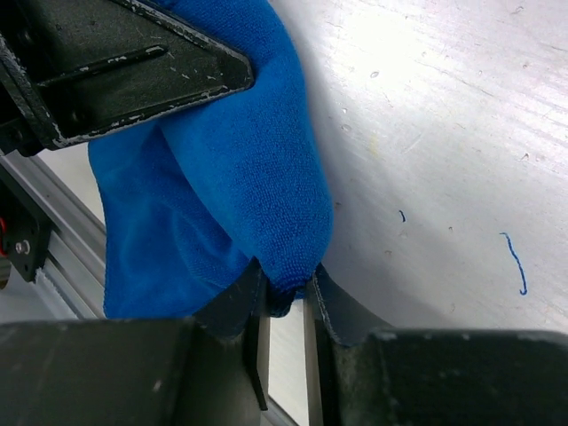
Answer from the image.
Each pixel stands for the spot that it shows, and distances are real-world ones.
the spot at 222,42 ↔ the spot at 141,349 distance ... 137 mm
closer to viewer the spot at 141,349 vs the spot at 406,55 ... The spot at 141,349
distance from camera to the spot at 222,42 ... 140 mm
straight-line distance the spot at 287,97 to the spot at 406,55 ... 51 mm
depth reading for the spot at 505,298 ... 130 mm
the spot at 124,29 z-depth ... 129 mm
